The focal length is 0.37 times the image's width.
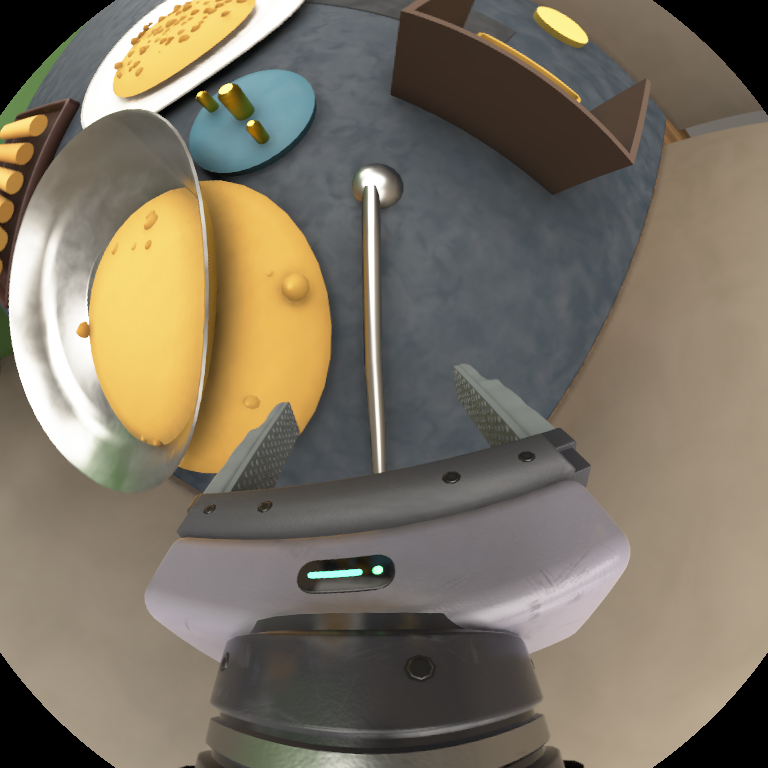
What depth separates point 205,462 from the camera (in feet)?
0.990

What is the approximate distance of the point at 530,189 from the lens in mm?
259

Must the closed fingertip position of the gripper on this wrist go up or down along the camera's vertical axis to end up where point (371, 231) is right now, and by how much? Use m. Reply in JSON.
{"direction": "up", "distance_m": 0.166}

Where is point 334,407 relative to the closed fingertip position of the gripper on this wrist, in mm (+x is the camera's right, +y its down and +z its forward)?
(-53, 18, 156)

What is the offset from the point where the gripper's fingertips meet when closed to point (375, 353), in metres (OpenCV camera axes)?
(-0.002, -0.043, 0.111)

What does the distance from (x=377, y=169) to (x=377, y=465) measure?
34.6 centimetres

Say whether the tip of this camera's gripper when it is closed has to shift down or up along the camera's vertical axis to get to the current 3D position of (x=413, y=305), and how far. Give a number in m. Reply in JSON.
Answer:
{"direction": "up", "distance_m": 0.098}

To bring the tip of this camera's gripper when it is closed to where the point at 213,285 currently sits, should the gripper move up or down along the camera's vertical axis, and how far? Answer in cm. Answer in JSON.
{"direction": "up", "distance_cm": 9.4}

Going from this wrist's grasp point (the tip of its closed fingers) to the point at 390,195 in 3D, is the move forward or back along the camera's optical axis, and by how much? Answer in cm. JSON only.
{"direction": "forward", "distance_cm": 6.8}

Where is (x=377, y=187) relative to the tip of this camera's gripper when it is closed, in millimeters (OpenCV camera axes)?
(0, -216, 60)

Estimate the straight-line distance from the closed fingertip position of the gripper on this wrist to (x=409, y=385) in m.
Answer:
0.156

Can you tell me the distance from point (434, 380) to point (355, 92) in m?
0.384

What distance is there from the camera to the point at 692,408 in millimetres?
528

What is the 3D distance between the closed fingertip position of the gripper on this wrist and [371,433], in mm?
151

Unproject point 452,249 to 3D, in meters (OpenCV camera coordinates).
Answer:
(0.077, -0.151, 0.286)

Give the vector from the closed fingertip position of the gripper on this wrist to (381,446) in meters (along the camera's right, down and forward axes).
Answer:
(0.004, 0.064, 0.148)

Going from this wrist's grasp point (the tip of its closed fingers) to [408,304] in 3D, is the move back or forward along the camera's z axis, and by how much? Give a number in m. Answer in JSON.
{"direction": "forward", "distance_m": 0.120}

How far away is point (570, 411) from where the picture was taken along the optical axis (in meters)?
1.113

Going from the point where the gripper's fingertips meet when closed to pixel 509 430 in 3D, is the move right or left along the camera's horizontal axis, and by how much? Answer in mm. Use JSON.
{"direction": "right", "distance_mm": 55}
